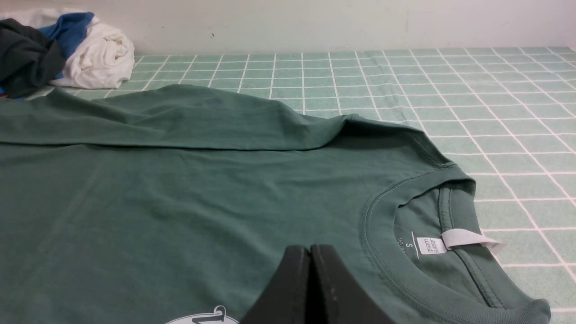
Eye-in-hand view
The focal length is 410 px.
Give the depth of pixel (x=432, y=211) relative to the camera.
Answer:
14.4 inches.
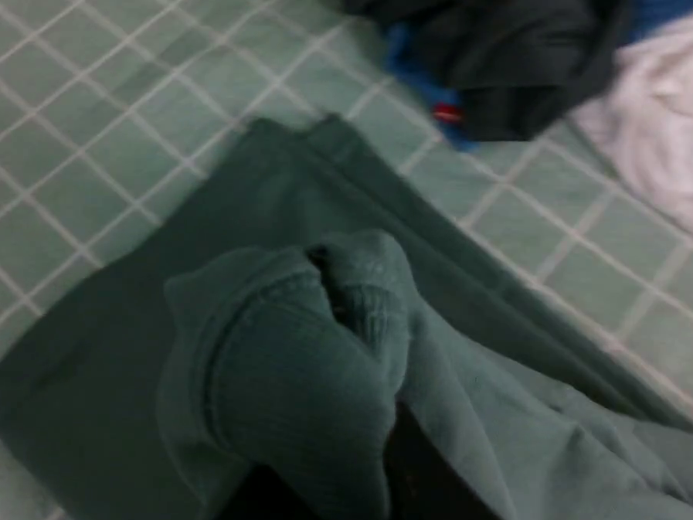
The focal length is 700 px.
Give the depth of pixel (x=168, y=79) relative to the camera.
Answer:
18.0 inches.
